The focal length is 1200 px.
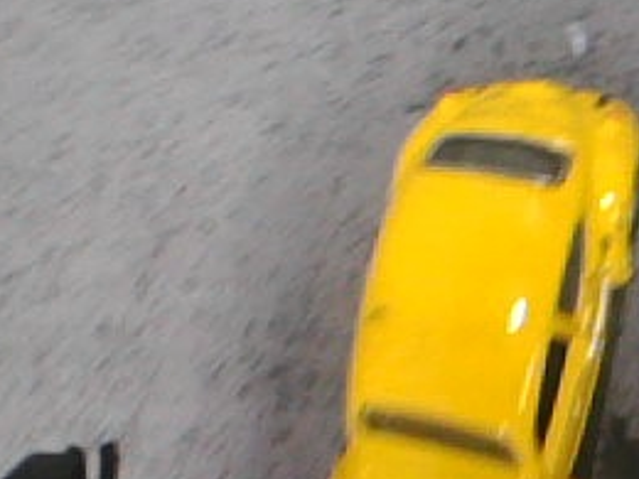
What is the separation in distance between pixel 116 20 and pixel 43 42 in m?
0.021

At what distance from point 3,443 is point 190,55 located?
10.1 cm

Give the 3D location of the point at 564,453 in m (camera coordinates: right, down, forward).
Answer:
(0.044, 0.038, 0.216)

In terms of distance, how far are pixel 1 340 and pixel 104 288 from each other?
0.030 m

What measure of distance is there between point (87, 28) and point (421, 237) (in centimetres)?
12.1

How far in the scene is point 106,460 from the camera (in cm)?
27.1

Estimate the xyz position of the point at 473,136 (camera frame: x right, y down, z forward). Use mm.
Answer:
(28, -19, 222)

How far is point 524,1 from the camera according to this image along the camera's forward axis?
25.3 centimetres

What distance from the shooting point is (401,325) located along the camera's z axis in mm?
213

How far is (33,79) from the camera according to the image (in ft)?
0.977

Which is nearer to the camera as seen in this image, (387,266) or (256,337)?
(387,266)

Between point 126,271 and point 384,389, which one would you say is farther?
point 126,271

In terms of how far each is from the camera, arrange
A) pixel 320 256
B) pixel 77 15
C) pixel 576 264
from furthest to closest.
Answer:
pixel 77 15, pixel 320 256, pixel 576 264

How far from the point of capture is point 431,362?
21.0cm

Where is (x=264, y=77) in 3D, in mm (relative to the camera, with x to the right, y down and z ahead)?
(-13, -37, 274)

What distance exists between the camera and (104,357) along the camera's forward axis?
27.6cm

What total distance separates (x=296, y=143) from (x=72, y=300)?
65 mm

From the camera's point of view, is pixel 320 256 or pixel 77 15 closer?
pixel 320 256

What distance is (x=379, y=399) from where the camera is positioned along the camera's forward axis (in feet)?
0.704

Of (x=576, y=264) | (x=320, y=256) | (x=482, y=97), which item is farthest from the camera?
(x=320, y=256)

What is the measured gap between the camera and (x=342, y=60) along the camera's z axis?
267mm

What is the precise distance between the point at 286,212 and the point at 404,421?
6.8 centimetres

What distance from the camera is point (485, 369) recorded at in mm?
206
